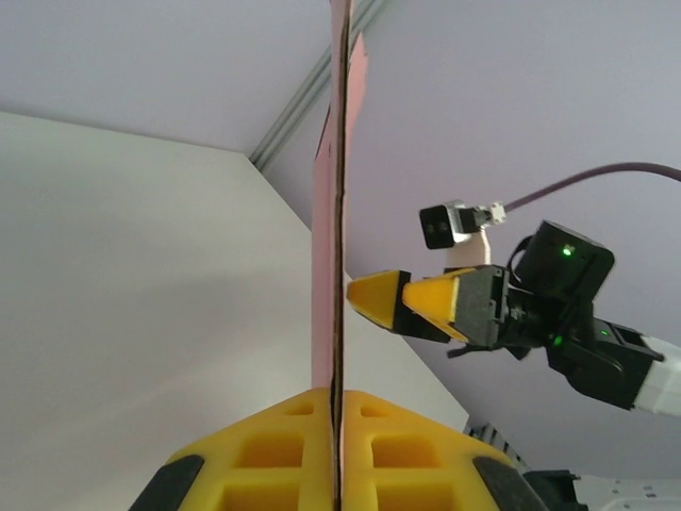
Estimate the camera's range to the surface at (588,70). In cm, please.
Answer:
Its depth is about 64.1 cm.
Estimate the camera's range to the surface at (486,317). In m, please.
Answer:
0.300 m or so.
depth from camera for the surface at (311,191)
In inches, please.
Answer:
Roughly 36.1 in from the viewpoint.
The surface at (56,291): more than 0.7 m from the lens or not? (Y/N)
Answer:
N
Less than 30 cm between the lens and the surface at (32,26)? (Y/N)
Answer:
N
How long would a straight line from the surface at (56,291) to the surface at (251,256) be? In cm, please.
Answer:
Estimated: 29.3 cm.
